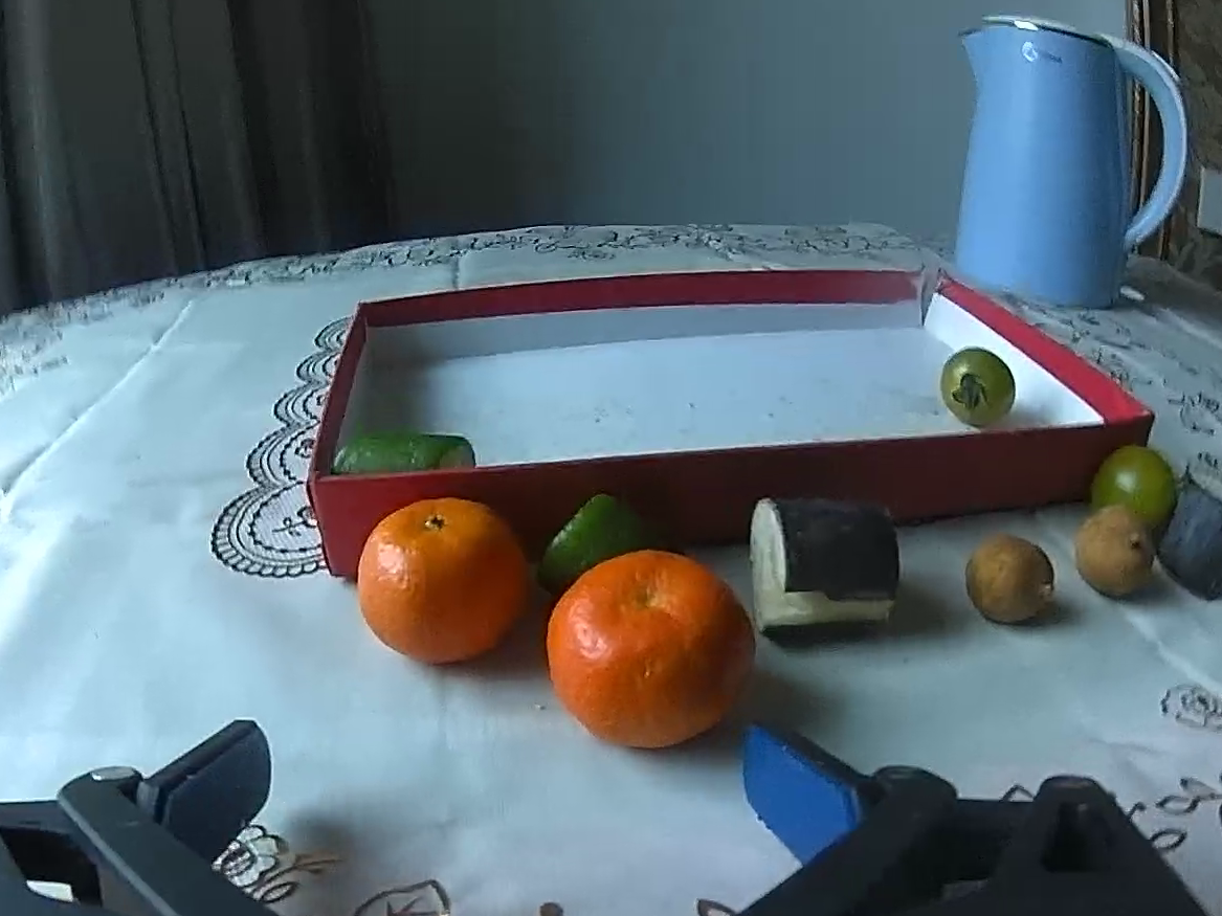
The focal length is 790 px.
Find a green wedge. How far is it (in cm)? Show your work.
Position in the image: (594, 536)
Endpoints: (539, 562), (638, 515)
Apparent span = √((638 - 539)² + (562 - 515)²) = 110 px
Actual span ≈ 2.8 cm
Distance = focal length · actual span / apparent span = 790 · 2.8 / 110 = 20.1 cm
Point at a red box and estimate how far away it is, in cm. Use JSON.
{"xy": [740, 490], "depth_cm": 21.6}
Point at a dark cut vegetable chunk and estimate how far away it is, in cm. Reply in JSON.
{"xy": [826, 561], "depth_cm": 17.9}
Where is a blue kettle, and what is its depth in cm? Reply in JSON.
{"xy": [1052, 165], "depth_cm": 42.9}
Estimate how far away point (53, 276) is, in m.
0.68
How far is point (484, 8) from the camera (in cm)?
106.7
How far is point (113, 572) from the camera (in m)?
0.24
